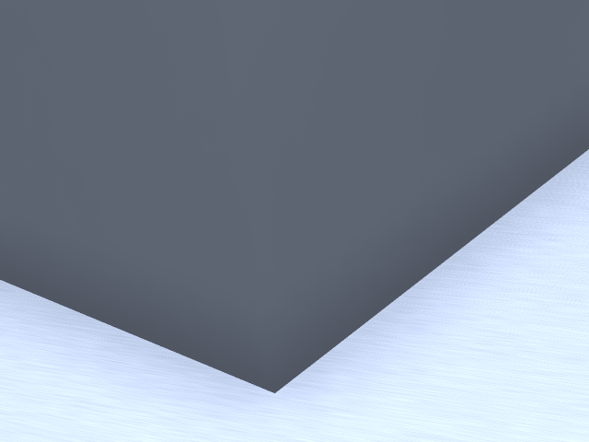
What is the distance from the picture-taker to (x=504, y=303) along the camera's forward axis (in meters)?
0.466

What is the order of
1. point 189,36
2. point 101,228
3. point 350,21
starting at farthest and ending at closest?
point 101,228, point 350,21, point 189,36

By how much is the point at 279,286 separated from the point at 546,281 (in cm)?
11.6

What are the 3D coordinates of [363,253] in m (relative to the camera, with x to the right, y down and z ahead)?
(0.025, 0.012, 0.453)

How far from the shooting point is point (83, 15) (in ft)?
1.349

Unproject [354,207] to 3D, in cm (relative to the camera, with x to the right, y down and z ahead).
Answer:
(2.1, -0.5, 44.2)

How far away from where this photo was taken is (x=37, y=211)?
1.583 ft

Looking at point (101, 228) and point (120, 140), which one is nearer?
point (120, 140)

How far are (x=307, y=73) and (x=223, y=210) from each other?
0.052m

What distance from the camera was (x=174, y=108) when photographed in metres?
0.401

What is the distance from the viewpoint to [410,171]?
0.465 m

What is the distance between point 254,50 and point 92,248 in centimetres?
12.3

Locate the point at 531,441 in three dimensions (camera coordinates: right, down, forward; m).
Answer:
(0.075, 0.069, 0.393)

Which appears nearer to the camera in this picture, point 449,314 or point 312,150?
point 312,150

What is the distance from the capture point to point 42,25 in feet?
1.405

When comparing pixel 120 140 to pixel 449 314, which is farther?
pixel 449 314

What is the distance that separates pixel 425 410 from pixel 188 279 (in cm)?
9.4

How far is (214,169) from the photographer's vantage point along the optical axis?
40.0 cm

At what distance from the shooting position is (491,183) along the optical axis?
513 mm

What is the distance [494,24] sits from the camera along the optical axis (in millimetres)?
486

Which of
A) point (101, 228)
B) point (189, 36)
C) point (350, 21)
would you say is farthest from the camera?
point (101, 228)

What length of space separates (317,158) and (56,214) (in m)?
0.114

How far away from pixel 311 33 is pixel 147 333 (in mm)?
136
